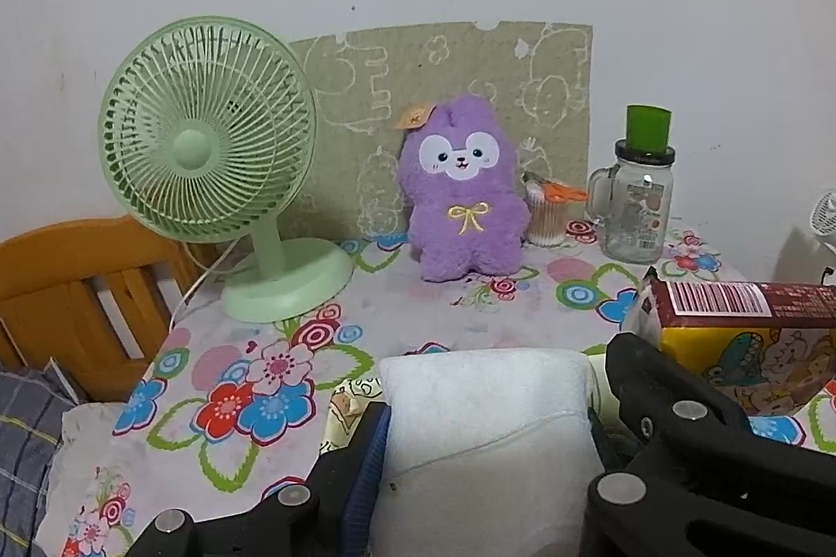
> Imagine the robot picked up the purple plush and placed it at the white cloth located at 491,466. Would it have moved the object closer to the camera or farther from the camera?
Closer
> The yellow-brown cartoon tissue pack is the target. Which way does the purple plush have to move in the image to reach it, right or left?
Right
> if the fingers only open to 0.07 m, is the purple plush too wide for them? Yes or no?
Yes
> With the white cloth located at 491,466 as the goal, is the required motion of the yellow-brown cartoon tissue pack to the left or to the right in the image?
Left
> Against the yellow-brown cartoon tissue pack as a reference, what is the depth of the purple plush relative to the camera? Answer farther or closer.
Farther
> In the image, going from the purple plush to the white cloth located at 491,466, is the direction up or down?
Down
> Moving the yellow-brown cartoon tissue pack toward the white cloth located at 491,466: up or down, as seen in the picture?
Down
